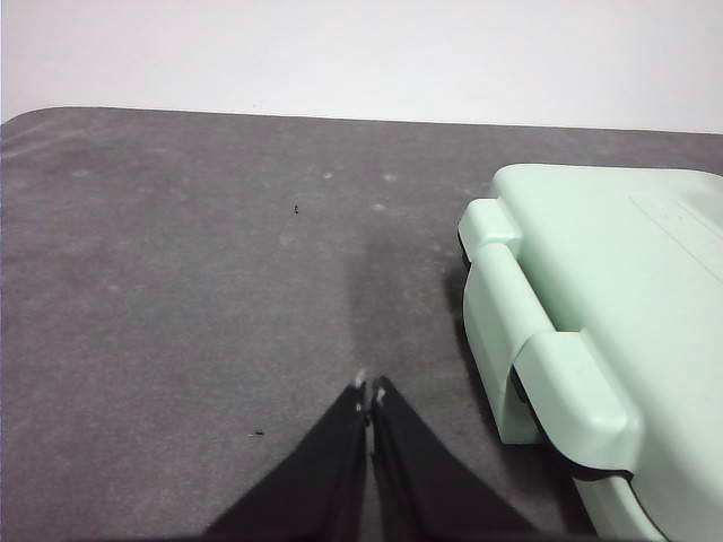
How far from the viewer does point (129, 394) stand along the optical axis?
26.5cm

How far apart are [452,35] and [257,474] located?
57.9cm

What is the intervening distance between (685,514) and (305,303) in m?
0.237

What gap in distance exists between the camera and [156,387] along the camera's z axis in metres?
0.270

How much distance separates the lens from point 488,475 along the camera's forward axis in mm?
239

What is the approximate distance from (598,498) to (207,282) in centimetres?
26.5

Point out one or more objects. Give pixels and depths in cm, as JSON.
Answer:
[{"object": "wide flat mint-green rectangular cover", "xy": [610, 294], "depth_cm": 21.7}]

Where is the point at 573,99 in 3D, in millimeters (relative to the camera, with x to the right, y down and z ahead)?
(275, -233, 698)

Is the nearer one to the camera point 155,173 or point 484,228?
point 484,228

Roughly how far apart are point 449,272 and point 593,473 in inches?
8.56

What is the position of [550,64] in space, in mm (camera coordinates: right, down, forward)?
(234, -269, 669)

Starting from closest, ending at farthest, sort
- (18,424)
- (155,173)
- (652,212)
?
(18,424) → (652,212) → (155,173)

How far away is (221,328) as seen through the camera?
314mm

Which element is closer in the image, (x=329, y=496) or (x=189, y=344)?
(x=329, y=496)

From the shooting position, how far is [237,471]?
23.3 centimetres

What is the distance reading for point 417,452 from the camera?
8.5 cm

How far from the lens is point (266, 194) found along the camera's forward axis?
47.3 centimetres

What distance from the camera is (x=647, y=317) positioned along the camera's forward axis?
0.204 meters
